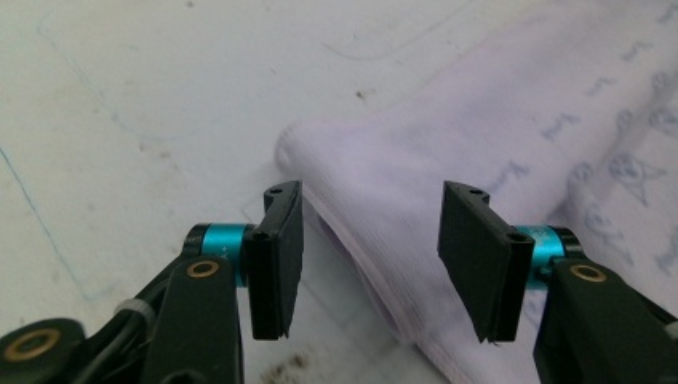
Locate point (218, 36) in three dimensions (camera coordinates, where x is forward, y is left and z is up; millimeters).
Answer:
(236, 83, 107)

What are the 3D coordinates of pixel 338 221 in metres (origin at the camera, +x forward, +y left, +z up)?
(0.131, 0.000, -0.011)

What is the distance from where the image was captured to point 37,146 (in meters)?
0.180

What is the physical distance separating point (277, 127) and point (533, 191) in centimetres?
13.1

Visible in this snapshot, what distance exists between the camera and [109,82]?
208mm

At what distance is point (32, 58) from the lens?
0.218 m

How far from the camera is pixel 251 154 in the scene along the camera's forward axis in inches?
7.18

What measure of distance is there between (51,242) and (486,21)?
0.978 ft

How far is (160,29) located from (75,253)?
165mm

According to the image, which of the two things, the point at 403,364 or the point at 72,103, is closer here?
the point at 403,364

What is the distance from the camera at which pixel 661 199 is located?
0.580 ft

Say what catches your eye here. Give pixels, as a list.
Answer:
- cloth [397,175]

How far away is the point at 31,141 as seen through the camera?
18.2 cm

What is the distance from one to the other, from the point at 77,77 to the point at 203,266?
212mm

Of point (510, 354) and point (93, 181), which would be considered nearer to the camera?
point (510, 354)

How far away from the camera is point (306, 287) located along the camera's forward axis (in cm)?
14.5

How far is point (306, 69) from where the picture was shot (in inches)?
8.64

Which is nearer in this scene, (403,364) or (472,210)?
(472,210)
